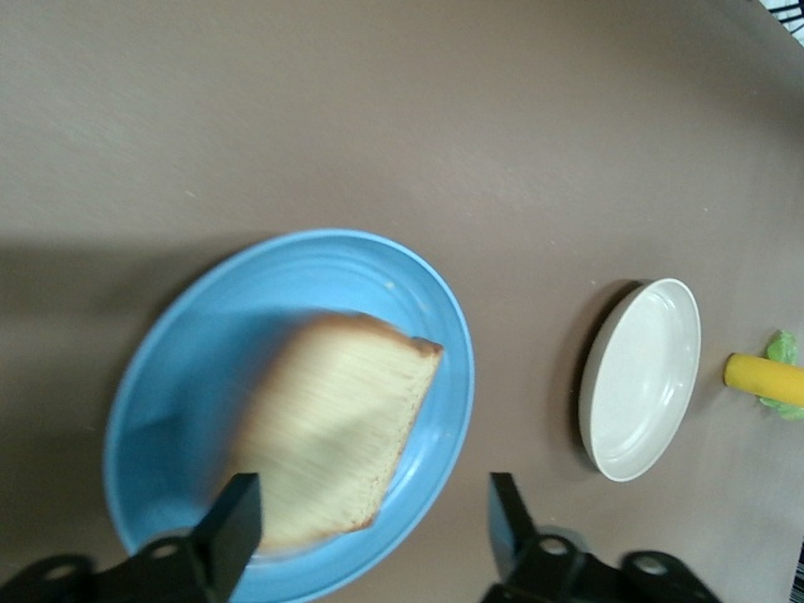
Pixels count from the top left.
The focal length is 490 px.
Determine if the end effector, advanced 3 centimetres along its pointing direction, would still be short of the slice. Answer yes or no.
Yes.
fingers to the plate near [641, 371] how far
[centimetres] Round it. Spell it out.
Forty-one centimetres.
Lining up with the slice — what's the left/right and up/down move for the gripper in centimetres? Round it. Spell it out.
Two centimetres left, two centimetres up.
